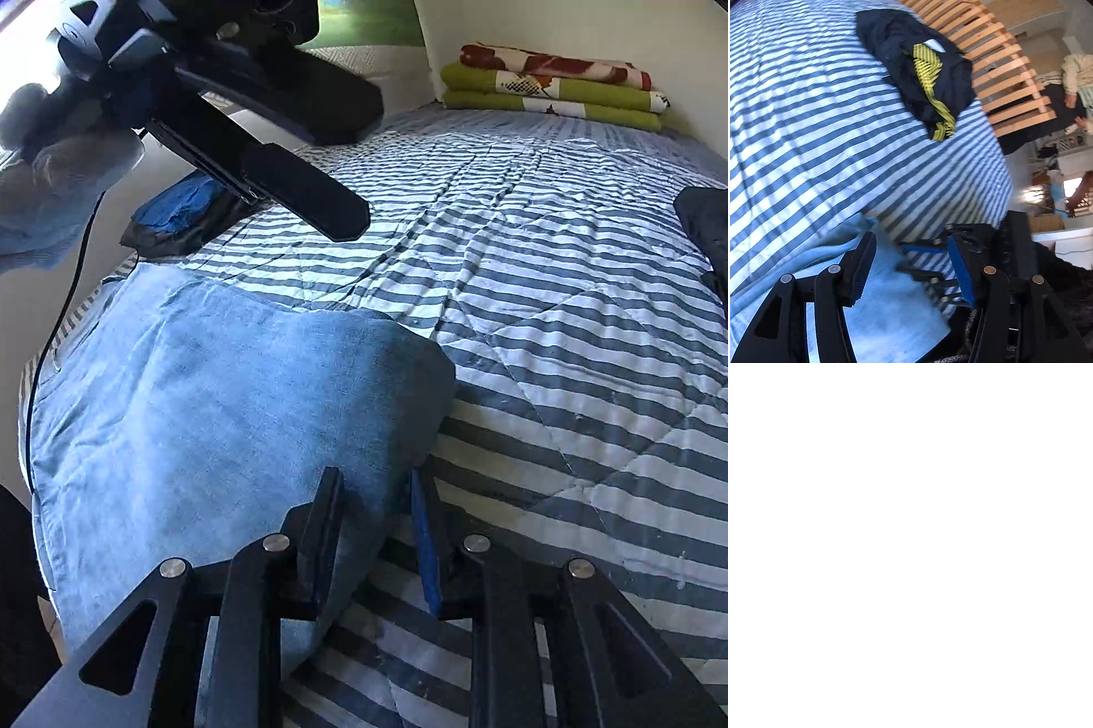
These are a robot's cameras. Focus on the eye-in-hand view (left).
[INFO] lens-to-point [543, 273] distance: 0.212 m
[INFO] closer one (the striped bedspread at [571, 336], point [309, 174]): point [309, 174]
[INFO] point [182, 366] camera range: 0.203 m
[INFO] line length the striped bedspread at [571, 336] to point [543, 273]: 0.064 m
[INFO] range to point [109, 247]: 0.570 m
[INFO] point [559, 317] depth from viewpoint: 0.181 m
